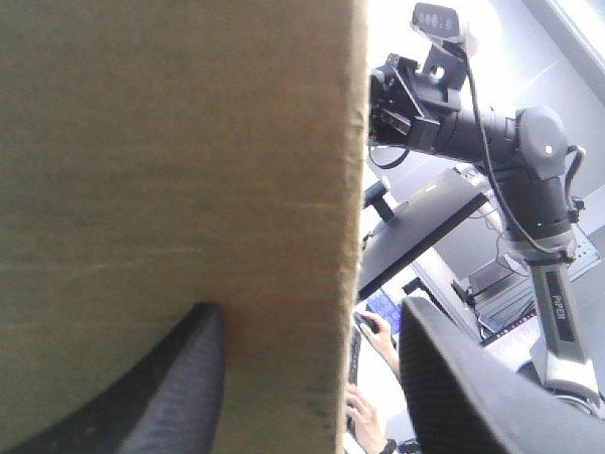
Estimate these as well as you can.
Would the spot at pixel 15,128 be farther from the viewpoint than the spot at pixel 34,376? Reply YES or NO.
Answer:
NO
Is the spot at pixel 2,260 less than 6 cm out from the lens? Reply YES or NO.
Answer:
NO
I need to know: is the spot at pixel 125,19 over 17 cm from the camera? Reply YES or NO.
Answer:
NO
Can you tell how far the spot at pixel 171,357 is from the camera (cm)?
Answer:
9.1
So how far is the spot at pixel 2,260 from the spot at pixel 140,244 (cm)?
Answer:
3.1
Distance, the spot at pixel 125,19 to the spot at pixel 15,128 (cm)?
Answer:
3.2
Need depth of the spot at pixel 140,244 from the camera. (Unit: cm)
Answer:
11.0
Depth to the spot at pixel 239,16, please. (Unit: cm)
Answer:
9.1
